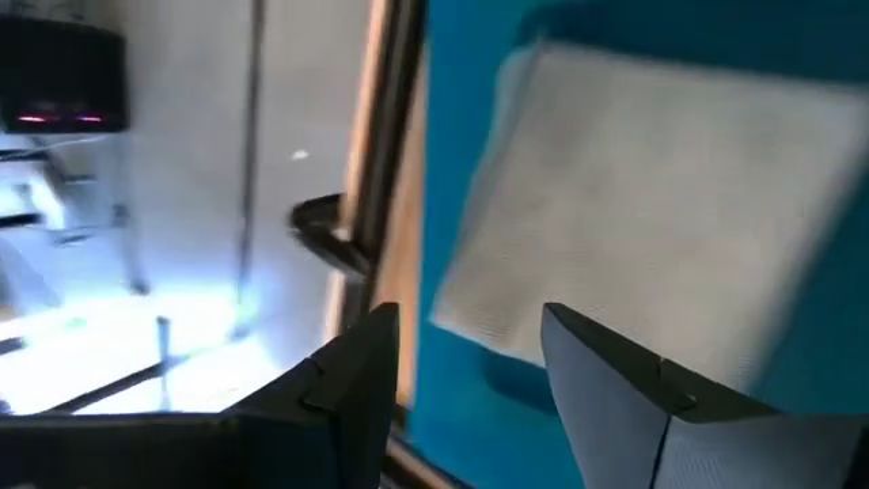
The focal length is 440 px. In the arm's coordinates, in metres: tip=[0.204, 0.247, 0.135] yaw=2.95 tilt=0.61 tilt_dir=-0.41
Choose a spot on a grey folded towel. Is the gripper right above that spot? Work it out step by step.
Grey folded towel: pixel (651, 232)
Going straight down, the gripper lands at: (605, 240)
Offset right in the picture: about 0.018 m
Offset up in the picture: about 0.005 m
Picture right, in the arm's axes = (cos(yaw), sin(yaw)) = (cos(2.95), sin(2.95)) = (-0.982, 0.190)
Picture up, in the arm's axes = (-sin(yaw), cos(yaw)) = (-0.190, -0.982)
Move = offset right * picture right + offset up * picture up = 0.018 * (-0.982, 0.190) + 0.005 * (-0.190, -0.982) = (-0.019, -0.001) m
New position = tip + move = (0.204, 0.247) + (-0.019, -0.001) = (0.185, 0.246) m
Distance to move = sqrt((-0.019)^2 + (-0.001)^2) = 0.019 m
Lined up (within 0.02 m)? 0.019 < 0.02, so yes
